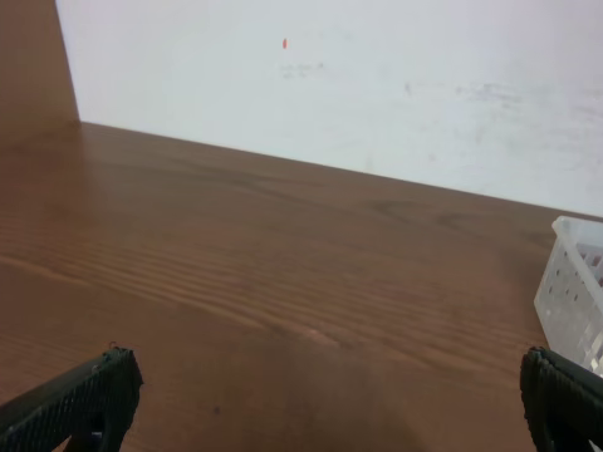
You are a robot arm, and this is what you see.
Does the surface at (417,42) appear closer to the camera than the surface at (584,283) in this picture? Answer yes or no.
No
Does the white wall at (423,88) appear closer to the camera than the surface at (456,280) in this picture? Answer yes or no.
No
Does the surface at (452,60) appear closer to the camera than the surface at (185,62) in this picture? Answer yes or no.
Yes
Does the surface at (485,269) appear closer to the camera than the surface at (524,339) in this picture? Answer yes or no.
No
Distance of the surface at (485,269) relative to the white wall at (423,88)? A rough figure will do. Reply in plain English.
That's roughly 26 cm.
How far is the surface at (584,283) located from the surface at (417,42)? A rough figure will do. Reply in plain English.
approx 38 cm
